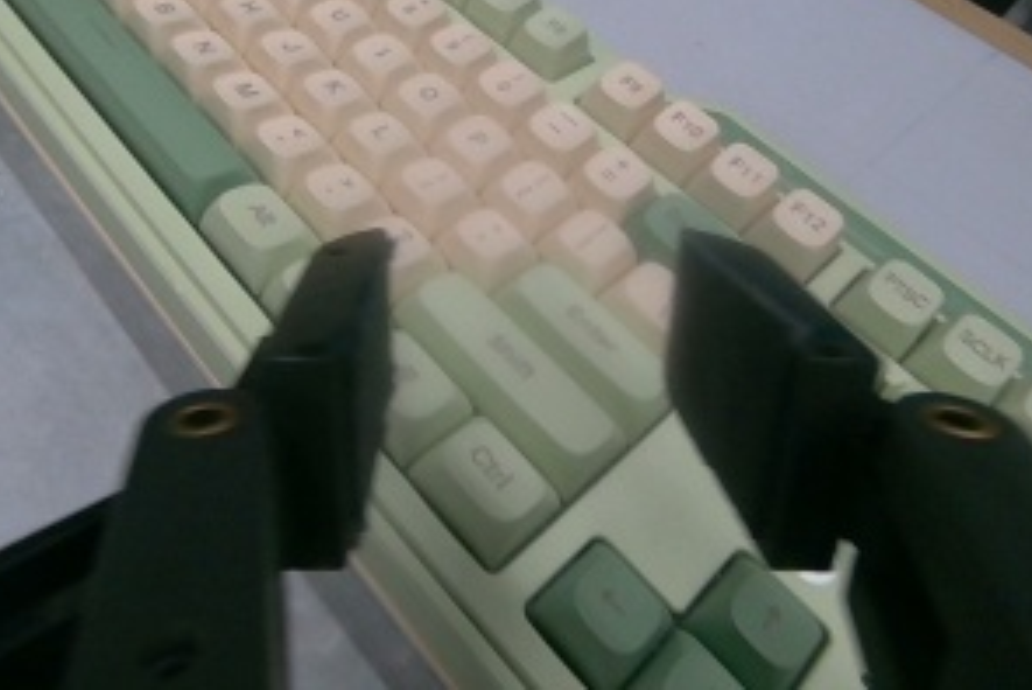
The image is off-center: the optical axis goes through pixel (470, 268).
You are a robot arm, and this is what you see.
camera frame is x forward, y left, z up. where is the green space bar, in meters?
(0.168, 0.067, 0.031)
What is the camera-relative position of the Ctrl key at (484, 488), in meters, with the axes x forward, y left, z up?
(0.130, -0.002, -0.037)
